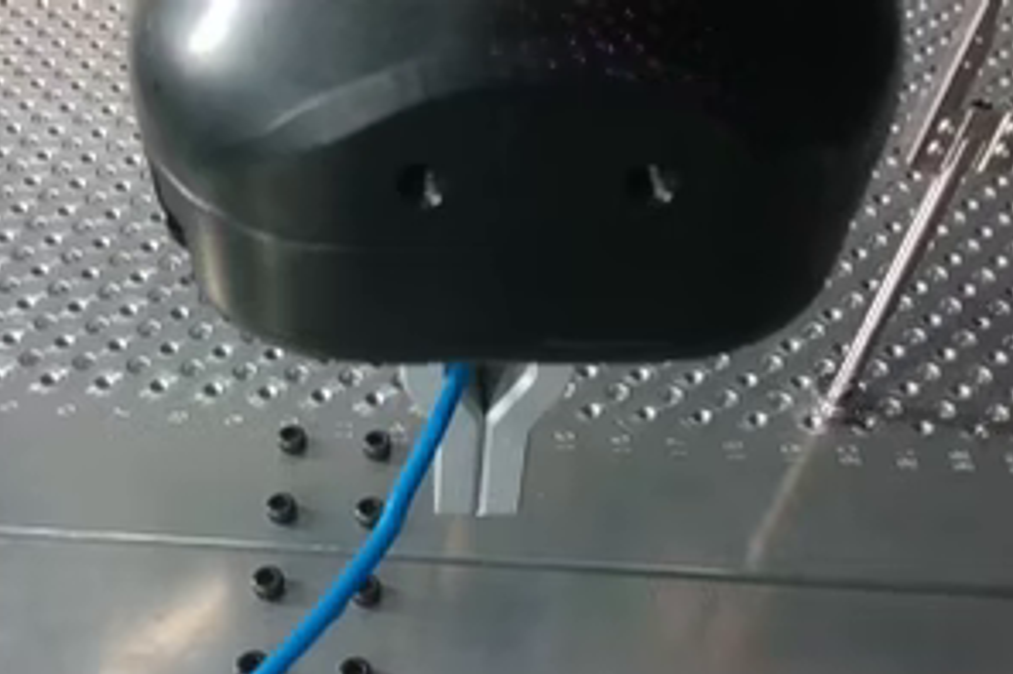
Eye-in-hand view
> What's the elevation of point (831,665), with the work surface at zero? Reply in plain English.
It's 0.000 m up.
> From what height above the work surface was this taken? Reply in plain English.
The camera is at 0.278 m.
